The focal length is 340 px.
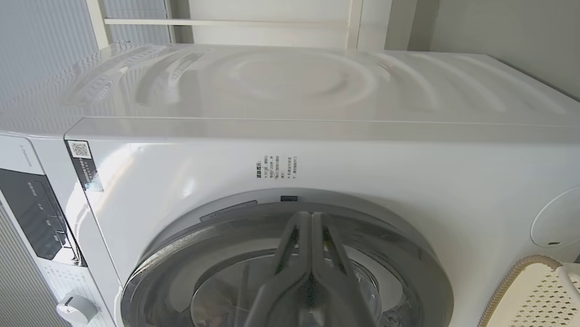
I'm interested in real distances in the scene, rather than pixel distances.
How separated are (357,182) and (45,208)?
0.366m

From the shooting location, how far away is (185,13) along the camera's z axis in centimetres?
104.8

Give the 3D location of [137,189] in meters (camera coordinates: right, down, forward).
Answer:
(-0.171, 0.030, 0.379)

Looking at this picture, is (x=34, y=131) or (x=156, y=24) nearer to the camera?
(x=34, y=131)

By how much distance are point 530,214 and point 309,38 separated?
2.803 feet

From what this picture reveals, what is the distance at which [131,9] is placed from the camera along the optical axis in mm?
1034

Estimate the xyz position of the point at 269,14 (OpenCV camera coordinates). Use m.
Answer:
(-0.062, -0.467, 1.051)

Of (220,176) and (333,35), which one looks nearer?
(220,176)

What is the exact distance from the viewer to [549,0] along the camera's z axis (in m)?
0.538

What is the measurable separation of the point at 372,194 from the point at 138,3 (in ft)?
3.297

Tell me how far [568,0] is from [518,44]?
124mm

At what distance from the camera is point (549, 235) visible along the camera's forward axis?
0.427 metres

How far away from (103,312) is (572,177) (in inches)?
25.58

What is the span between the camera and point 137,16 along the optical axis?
3.429ft

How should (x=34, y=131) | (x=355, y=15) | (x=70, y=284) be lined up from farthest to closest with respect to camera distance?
(x=355, y=15) → (x=70, y=284) → (x=34, y=131)

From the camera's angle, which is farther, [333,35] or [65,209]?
[333,35]

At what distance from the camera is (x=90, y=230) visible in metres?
0.405

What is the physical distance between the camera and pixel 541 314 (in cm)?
48.3

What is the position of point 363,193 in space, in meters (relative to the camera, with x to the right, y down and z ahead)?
(0.083, 0.034, 0.369)

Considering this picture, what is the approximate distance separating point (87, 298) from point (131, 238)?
0.148 metres

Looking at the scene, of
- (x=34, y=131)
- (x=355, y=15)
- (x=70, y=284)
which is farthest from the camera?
(x=355, y=15)

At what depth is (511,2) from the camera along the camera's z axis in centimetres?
63.9

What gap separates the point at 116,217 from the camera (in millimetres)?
397
